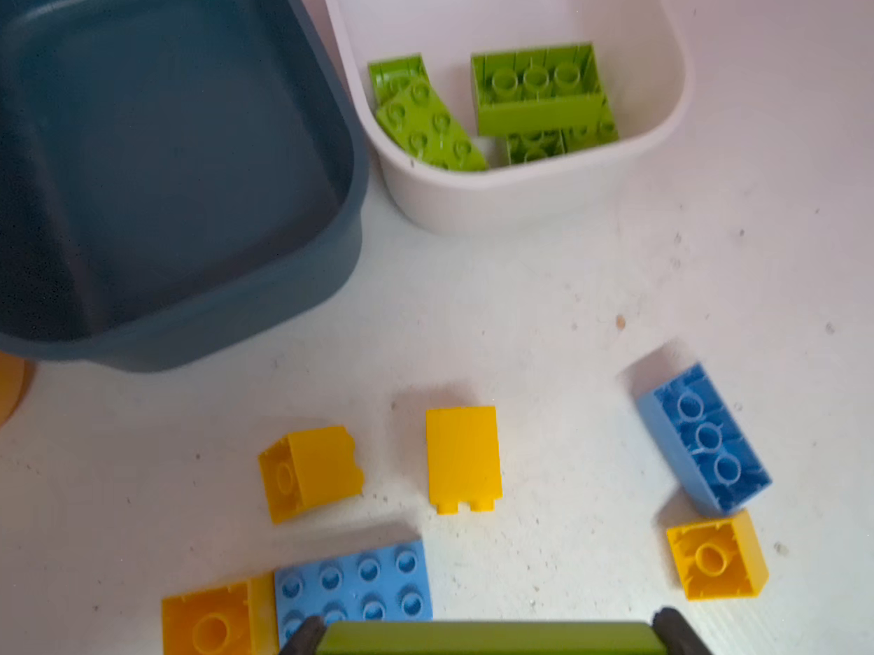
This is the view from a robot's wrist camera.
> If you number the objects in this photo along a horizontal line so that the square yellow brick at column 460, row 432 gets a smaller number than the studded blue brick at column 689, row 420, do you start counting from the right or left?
left
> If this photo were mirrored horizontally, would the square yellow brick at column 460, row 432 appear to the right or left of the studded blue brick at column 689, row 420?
right
